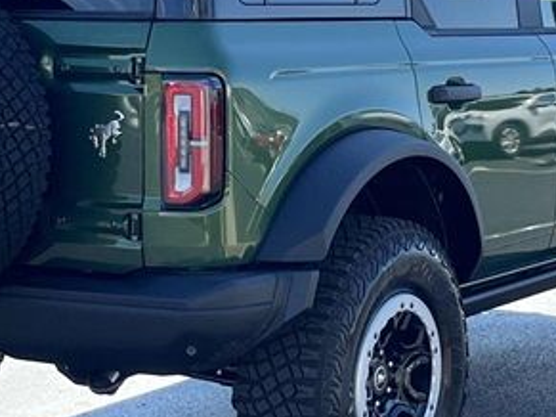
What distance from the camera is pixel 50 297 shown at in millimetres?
4036

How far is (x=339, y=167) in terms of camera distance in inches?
168

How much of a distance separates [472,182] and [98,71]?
4.81 feet

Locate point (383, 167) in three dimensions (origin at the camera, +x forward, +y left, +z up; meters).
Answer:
(4.36, -0.30, 0.12)

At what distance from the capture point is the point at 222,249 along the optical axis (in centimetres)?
404

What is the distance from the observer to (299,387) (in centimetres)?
418

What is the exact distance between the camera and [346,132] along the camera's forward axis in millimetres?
4402

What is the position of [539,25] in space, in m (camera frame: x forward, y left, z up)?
(5.59, -0.95, 0.66)

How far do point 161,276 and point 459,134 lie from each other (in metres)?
1.28

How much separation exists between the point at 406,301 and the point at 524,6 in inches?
59.0

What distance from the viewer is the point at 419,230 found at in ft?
15.1

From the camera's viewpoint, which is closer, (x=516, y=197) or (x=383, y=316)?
(x=383, y=316)

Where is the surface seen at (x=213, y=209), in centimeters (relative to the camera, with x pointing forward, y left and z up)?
(401, 17, 0)

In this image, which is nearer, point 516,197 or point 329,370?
point 329,370

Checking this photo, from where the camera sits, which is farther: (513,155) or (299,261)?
(513,155)

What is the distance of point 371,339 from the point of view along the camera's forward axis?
4394 millimetres

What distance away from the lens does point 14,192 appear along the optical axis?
154 inches

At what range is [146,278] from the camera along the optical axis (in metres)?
4.06

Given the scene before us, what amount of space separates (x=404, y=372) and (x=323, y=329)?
1.64 ft

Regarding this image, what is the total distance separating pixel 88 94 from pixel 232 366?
854 mm

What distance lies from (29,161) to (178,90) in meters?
0.43
